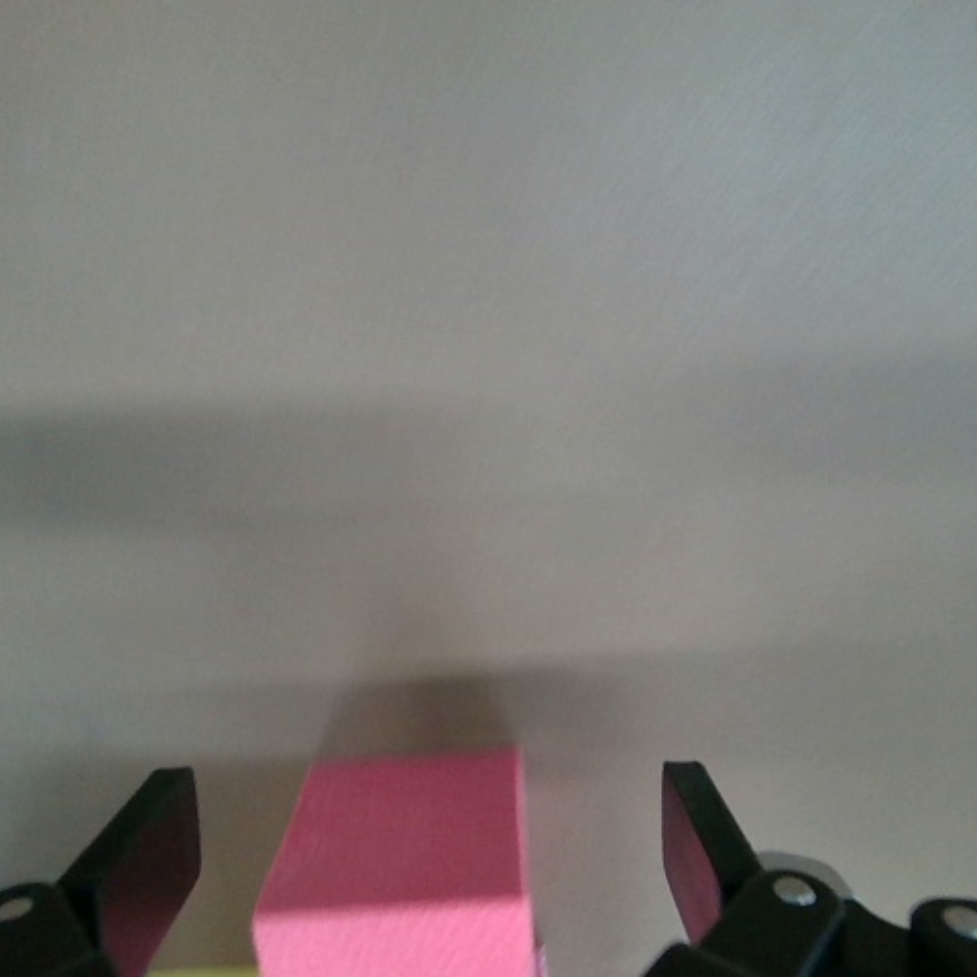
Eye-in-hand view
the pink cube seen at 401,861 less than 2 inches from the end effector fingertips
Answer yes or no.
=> Yes.
